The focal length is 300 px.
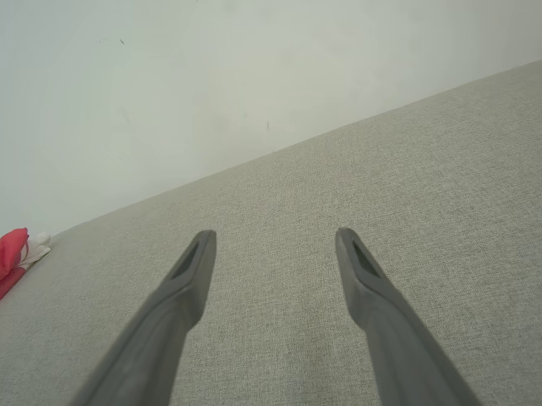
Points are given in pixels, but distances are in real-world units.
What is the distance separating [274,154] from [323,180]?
0.16 m

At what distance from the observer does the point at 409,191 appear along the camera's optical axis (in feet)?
0.82

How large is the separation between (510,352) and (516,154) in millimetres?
173

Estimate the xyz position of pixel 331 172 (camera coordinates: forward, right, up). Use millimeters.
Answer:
(325, 65, 33)

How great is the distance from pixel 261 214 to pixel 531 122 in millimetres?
270

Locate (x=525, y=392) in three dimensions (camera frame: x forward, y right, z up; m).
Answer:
(0.122, 0.120, -0.089)

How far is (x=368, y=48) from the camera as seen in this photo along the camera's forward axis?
0.54m

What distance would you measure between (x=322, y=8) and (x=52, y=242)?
650 millimetres

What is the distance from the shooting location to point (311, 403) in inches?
6.17

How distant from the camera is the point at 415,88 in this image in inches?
22.02

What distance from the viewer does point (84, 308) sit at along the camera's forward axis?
31.1 centimetres

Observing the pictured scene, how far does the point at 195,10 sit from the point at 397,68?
0.37 meters

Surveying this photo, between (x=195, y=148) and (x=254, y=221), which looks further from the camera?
(x=195, y=148)

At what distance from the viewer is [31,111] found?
0.68 m

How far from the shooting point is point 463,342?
0.484 feet

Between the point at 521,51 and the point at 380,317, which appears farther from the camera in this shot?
the point at 521,51

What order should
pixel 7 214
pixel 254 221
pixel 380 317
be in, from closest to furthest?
1. pixel 380 317
2. pixel 254 221
3. pixel 7 214

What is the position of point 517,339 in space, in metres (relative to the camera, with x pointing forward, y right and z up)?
(0.138, 0.127, -0.070)

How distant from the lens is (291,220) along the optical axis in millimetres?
282

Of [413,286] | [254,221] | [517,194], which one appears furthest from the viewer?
[254,221]

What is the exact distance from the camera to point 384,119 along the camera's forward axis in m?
0.41

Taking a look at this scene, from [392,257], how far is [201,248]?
0.501 feet

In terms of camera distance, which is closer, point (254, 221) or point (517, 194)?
point (517, 194)
